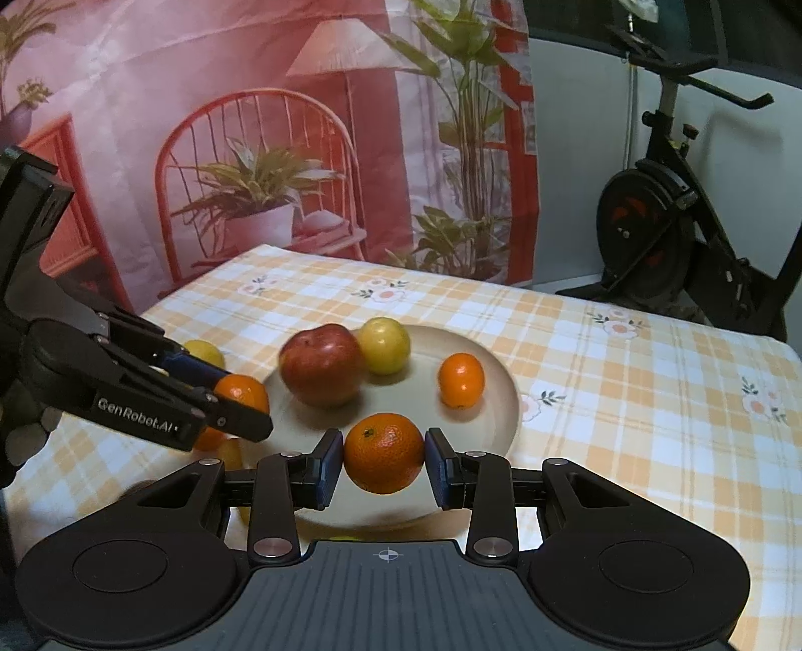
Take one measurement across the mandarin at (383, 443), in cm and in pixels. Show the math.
Real span ≈ 3.3 cm
Edge pixels: (383, 412), (383, 495)
Apparent span = 495 - 412 = 83 px
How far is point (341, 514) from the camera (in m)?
0.209
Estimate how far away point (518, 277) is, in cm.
102.4
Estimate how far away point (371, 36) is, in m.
0.556
